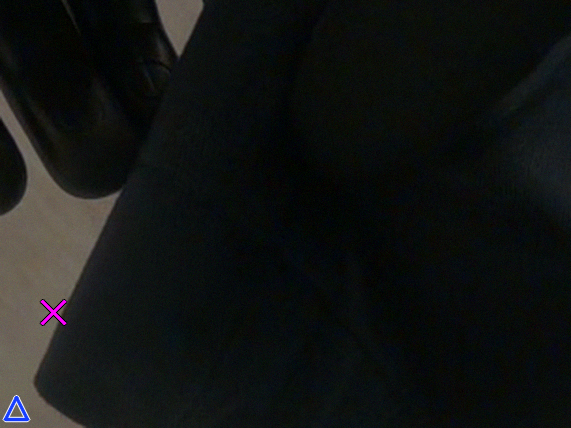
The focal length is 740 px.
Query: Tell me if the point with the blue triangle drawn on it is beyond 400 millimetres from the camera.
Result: yes
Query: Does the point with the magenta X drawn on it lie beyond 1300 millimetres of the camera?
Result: no
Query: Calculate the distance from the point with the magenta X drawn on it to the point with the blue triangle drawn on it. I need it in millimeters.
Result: ~110 millimetres
